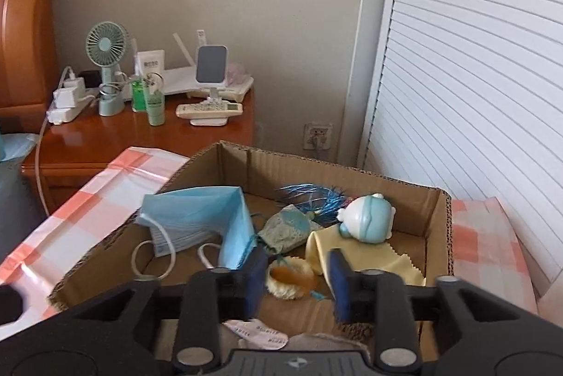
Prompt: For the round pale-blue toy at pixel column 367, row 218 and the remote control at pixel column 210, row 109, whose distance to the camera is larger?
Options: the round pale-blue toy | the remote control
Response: the remote control

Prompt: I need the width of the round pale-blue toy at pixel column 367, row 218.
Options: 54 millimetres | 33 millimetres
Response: 54 millimetres

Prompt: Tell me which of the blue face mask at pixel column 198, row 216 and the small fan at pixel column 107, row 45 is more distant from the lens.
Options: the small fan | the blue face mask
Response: the small fan

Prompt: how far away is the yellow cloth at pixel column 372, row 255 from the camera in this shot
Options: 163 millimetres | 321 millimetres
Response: 321 millimetres

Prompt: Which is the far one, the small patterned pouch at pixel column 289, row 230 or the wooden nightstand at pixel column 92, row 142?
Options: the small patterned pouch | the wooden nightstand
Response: the wooden nightstand

